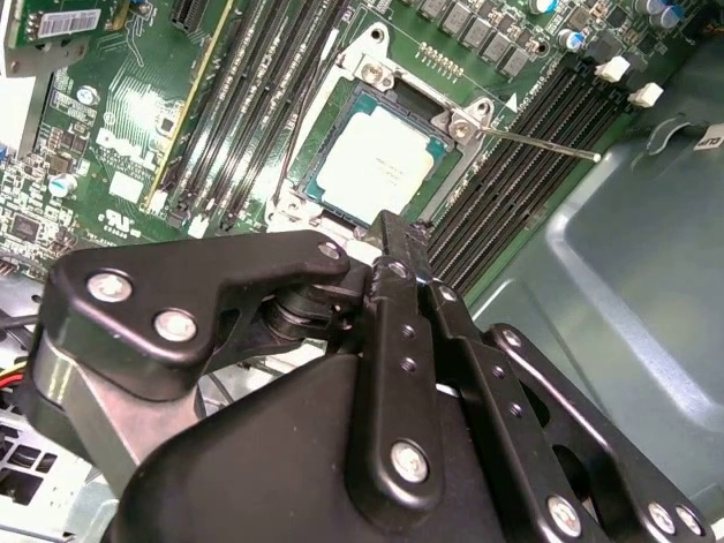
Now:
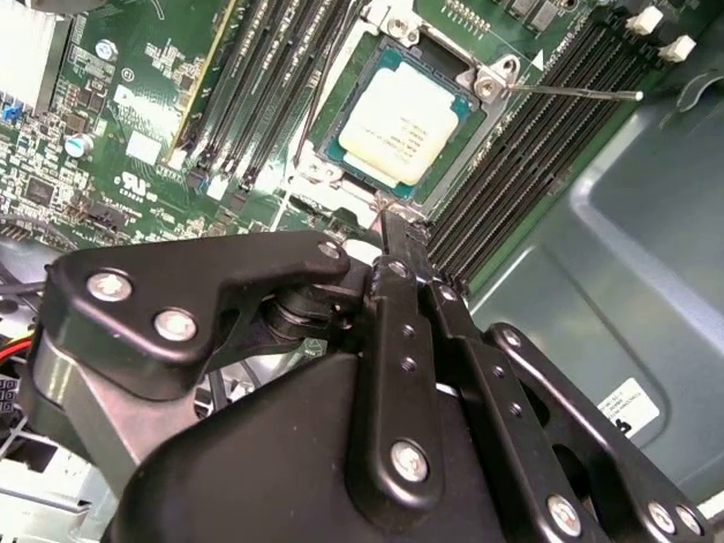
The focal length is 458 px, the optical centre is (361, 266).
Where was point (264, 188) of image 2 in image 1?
[245, 225]
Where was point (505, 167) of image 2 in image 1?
[482, 204]
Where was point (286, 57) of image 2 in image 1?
[264, 101]
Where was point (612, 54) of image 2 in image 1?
[584, 97]
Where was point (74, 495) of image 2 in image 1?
[59, 526]
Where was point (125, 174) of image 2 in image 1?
[108, 212]
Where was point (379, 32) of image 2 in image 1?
[355, 78]
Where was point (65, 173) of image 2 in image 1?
[49, 211]
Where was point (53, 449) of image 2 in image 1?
[39, 480]
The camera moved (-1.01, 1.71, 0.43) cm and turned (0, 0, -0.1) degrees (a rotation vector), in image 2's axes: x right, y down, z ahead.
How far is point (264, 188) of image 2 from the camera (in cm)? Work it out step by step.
Match in image 1: (245, 225)
Lens distortion: small
Corrected for the turn = (245, 225) rotated by (0, 0, 0.1) degrees = (245, 225)
Disparity in y = 225 - 188 = 37 px
Pixels from centre = 225 - 266 = -41 px
Depth = (focal length * move down - pixels from centre * move ahead) / disparity = (458 * 1.71 - (-41) * 0.43) / 37 = (783.18 - (-17.63)) / 37 = 800.81 / 37 = 21.6 cm
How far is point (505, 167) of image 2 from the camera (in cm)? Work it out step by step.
Match in image 1: (482, 204)
Lens distortion: small
Corrected for the turn = (482, 204) rotated by (0, 0, 0.1) degrees = (482, 204)
Disparity in y = 204 - 167 = 37 px
Pixels from centre = 204 - 266 = -62 px
Depth = (focal length * move down - pixels from centre * move ahead) / disparity = (458 * 1.71 - (-62) * 0.43) / 37 = (783.18 - (-26.66)) / 37 = 809.84 / 37 = 21.9 cm
